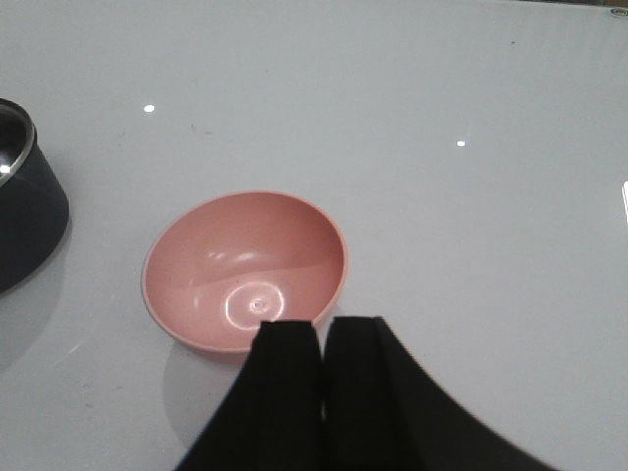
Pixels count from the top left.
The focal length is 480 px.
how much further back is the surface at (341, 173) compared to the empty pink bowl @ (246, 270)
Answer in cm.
9.8 centimetres.
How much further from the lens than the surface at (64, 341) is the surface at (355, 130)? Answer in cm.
16.0 centimetres.
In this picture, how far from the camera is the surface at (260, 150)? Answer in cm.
49.6 centimetres.
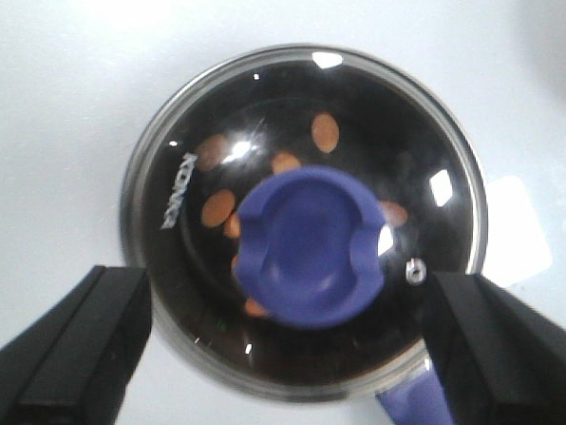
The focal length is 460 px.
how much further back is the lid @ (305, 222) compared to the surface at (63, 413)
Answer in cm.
11.0 centimetres.
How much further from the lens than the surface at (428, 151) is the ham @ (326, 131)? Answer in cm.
6.0 centimetres.
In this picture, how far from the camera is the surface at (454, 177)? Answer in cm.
22.5 centimetres.
